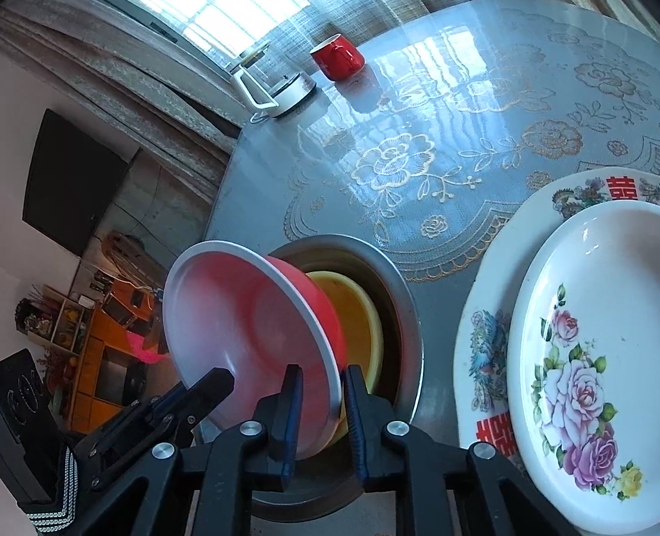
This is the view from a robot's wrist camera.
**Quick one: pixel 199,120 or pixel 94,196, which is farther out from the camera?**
pixel 94,196

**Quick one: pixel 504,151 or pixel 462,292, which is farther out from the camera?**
pixel 504,151

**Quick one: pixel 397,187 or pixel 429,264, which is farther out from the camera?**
pixel 397,187

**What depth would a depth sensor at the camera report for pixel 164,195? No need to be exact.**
132 cm

